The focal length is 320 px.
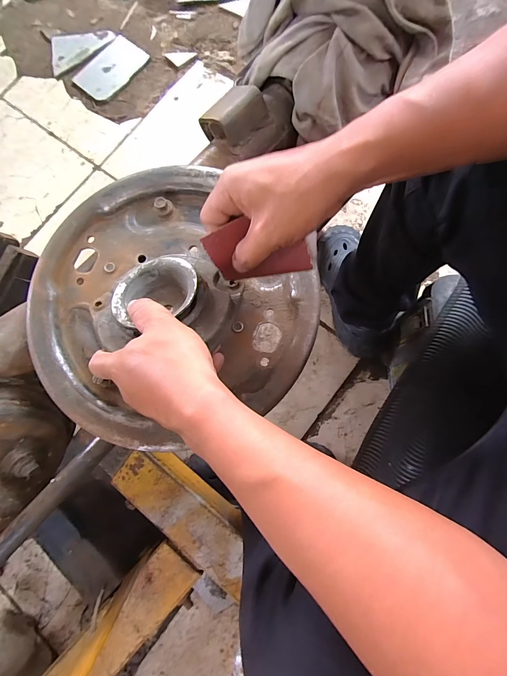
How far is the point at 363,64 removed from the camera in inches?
14.46

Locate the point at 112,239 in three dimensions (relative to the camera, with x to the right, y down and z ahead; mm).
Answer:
(-158, -110, 355)

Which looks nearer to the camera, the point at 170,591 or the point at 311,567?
the point at 311,567

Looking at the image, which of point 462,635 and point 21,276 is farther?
point 21,276

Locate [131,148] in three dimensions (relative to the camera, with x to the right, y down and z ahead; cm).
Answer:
(-30.5, -47.3, 79.5)

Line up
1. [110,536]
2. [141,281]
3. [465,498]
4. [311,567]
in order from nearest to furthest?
[311,567], [465,498], [141,281], [110,536]

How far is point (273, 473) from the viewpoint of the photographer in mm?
171

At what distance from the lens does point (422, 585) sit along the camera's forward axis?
134mm

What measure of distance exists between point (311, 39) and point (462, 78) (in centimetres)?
26.0

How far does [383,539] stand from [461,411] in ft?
1.063

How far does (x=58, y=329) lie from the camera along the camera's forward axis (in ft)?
1.084

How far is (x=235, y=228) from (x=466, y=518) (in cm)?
27.2

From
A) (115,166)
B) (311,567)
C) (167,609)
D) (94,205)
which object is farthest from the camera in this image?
(115,166)

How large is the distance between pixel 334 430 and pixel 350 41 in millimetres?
587

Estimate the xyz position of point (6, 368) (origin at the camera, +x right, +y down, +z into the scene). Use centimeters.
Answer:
(-25.8, 3.2, 33.3)

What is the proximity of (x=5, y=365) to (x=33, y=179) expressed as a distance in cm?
67.3

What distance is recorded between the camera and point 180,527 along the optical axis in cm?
46.2

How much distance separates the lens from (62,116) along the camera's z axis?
809 millimetres

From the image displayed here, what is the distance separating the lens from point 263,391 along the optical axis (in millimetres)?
302

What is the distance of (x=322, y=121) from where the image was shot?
390 millimetres

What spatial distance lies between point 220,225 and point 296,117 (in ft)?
0.793

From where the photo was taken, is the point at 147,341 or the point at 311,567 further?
the point at 147,341

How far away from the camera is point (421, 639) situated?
0.410 ft
